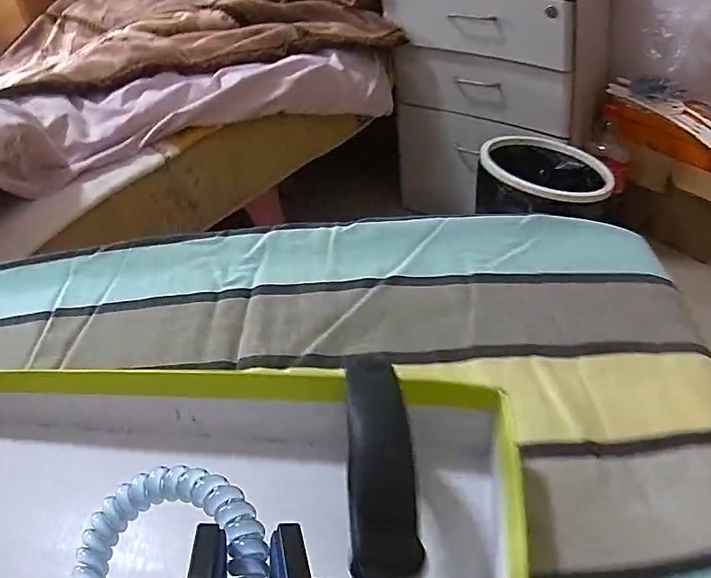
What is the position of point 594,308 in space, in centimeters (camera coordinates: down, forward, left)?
(0.5, 25.5, -11.8)

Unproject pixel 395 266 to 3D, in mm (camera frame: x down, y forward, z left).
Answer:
(-12, 286, -21)

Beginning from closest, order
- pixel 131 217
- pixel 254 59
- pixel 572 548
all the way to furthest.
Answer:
pixel 572 548 → pixel 131 217 → pixel 254 59

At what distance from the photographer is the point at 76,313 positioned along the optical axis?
277 mm

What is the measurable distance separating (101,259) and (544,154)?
35.51 inches

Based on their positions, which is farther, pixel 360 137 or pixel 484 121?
pixel 360 137

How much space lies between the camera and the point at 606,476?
0.18m

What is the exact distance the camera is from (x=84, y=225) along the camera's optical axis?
707 millimetres

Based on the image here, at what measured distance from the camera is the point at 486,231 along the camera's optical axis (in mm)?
302

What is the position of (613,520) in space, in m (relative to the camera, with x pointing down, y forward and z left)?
(0.074, 0.169, -0.095)

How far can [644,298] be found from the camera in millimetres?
261

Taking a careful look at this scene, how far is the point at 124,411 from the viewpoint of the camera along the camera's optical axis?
7.96 inches

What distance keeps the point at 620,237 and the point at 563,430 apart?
0.15 m

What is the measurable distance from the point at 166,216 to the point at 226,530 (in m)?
0.77

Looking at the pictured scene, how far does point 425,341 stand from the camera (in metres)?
0.24

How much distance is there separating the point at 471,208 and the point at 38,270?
3.427ft

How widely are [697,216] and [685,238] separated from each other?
7.1 cm

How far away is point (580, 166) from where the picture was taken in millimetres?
971

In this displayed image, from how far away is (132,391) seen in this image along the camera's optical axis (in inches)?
7.78

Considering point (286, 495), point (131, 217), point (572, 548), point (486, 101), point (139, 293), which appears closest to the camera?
point (572, 548)

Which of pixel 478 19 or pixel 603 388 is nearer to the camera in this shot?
pixel 603 388

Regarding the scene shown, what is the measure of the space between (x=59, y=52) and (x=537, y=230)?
1775 millimetres

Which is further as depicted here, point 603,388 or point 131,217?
point 131,217
